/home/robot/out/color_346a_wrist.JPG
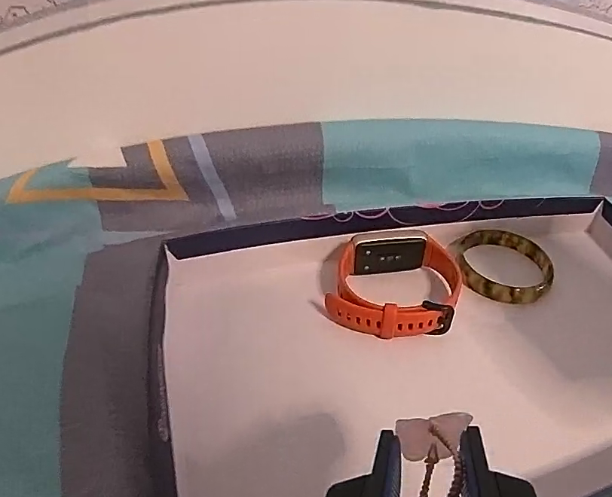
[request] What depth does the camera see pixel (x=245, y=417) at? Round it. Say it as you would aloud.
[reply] Nineteen centimetres.
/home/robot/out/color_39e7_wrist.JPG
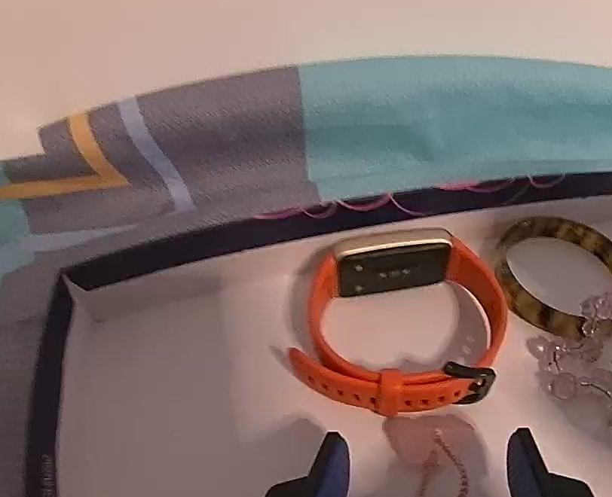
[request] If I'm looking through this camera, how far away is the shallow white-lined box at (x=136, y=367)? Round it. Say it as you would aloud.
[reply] Sixteen centimetres.
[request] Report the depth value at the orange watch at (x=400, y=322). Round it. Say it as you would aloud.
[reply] Sixteen centimetres.
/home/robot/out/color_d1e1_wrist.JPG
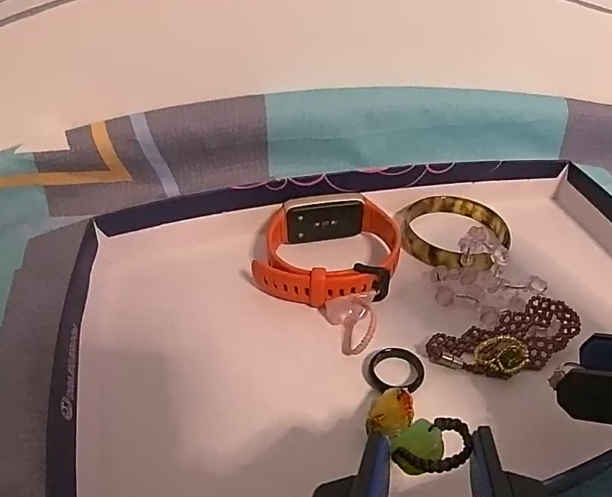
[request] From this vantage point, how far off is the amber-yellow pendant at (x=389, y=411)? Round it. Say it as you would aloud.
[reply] Fifteen centimetres.
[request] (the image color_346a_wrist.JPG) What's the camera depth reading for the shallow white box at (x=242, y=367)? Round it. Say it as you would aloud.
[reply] Twenty-one centimetres.
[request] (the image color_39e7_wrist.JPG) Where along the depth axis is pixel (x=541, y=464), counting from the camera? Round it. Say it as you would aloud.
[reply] Eight centimetres.
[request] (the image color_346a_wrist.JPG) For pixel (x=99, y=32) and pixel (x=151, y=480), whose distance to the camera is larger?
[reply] Pixel (x=99, y=32).
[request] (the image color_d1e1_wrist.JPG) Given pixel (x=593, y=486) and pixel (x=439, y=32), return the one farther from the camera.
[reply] Pixel (x=439, y=32).
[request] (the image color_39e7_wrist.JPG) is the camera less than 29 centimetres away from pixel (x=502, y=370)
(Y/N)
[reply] Y.
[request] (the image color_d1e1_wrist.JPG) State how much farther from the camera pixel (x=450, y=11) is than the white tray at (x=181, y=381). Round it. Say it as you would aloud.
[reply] Twelve centimetres.
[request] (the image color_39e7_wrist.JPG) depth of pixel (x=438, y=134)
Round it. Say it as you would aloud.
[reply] Twenty-five centimetres.
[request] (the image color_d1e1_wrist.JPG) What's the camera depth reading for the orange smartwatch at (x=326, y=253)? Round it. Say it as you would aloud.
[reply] Twenty-four centimetres.
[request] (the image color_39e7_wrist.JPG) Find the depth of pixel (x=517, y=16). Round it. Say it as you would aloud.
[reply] Twenty-two centimetres.
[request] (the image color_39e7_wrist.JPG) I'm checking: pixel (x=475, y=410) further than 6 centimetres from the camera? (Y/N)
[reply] Y.
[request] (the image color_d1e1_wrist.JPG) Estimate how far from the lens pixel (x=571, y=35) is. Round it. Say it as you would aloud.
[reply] Thirty-two centimetres.
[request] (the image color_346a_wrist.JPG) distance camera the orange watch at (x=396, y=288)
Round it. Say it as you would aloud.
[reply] Twenty-five centimetres.
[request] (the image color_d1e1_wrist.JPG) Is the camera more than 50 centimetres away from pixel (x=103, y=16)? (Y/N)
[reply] N.
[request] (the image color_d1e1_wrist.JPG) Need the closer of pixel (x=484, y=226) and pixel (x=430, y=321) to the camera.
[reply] Pixel (x=430, y=321).
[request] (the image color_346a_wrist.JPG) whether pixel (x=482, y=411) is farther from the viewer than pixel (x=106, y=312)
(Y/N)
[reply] N.
